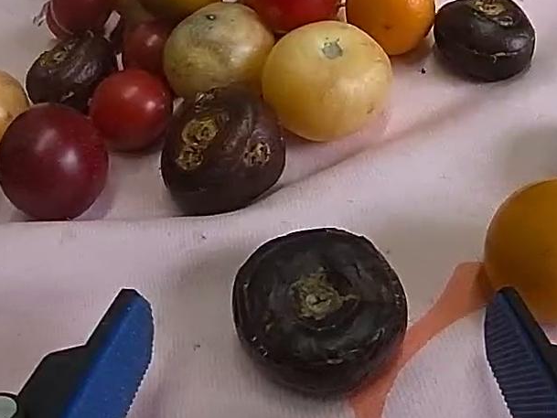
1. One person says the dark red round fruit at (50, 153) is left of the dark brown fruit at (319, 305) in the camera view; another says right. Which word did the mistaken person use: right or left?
Right.
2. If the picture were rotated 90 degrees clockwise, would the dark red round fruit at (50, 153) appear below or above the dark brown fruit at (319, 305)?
Above.
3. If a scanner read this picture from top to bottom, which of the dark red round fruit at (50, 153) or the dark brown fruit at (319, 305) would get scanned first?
The dark red round fruit.
